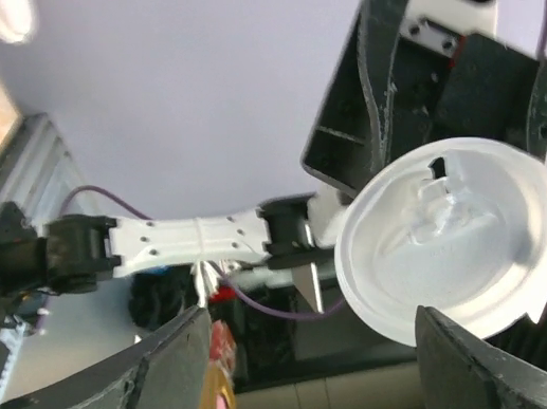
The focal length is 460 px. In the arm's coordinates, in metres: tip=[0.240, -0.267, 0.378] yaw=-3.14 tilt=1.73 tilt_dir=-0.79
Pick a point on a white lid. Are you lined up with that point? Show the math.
White lid: at (453, 242)
Spot straight below the gripper: left of the picture
Offset right in the picture ~ -0.006 m (measured parallel to the ground, though from here the point appears right of the landing spot)
Offset up in the picture ~ 0.046 m
Picture right, in the arm's axes = (cos(yaw), sin(yaw)) = (cos(-3.14), sin(-3.14)) = (-1.000, -0.002)
Picture up, in the arm's axes = (-sin(yaw), cos(yaw)) = (0.002, -1.000)
Move = offset right * picture right + offset up * picture up = -0.006 * (-1.000, -0.002) + 0.046 * (0.002, -1.000) = (0.006, -0.046) m
New position = tip + move = (0.240, -0.267) + (0.006, -0.046) = (0.246, -0.313) m
Length of the move = sqrt(0.006**2 + (-0.046)**2) = 0.046 m
Lined up (within 0.02 m)? 0.046 >= 0.02, so no
